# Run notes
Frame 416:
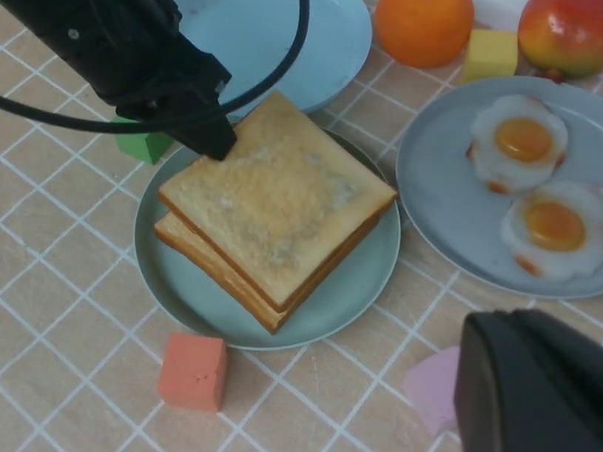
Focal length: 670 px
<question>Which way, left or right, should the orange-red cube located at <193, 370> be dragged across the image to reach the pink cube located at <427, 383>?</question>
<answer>right</answer>
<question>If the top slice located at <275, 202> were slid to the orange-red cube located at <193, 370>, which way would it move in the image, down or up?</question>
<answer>down</answer>
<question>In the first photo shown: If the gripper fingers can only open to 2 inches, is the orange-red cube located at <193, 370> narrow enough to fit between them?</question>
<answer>yes</answer>
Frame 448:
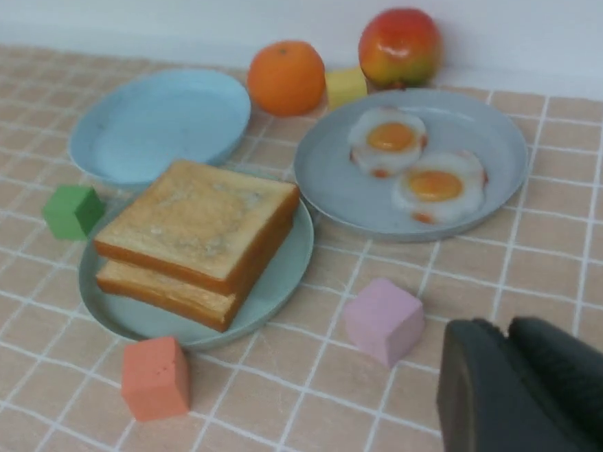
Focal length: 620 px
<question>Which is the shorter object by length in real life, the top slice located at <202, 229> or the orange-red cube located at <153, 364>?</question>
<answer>the orange-red cube</answer>
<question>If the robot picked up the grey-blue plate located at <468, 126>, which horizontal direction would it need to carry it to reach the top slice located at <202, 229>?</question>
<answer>left</answer>
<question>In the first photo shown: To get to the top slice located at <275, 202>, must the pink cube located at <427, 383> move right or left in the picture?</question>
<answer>left</answer>
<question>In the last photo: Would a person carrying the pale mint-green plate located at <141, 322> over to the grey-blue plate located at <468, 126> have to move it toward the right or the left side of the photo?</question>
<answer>right</answer>
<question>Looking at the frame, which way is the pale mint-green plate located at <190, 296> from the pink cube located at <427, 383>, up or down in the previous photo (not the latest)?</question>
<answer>up</answer>
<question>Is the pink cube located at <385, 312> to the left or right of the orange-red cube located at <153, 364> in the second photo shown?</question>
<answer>right</answer>
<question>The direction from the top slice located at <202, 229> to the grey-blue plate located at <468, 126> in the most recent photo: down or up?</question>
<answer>up</answer>
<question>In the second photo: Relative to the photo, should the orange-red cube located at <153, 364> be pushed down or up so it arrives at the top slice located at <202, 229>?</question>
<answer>up</answer>
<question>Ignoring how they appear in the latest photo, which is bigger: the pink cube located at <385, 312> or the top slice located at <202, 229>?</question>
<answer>the top slice</answer>
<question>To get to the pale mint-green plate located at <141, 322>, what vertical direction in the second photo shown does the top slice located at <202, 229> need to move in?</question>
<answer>down</answer>
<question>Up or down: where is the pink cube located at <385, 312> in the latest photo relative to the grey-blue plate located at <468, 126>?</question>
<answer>down</answer>
